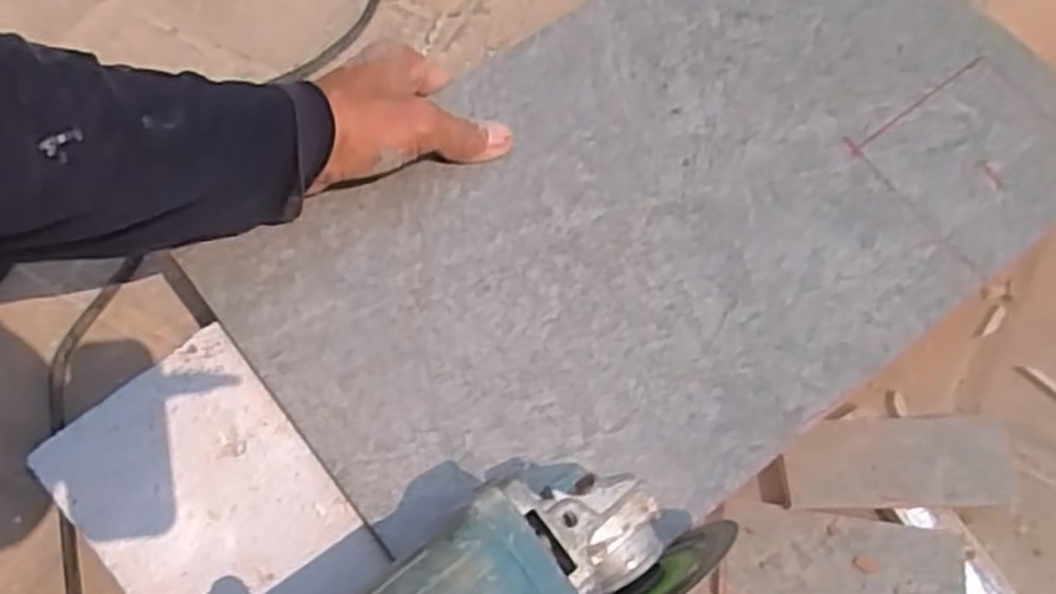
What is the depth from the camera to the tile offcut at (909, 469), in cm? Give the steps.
Edge pixels: (778, 463), (1012, 463)
Physical size across the view ≈ 13.8 cm
Size in the image = 1012 − 778 = 234 px
Focal length ≈ 860 px
Depth = focal length × physical size ÷ size in the image = 860 × 13.8 ÷ 234 = 50.7 cm
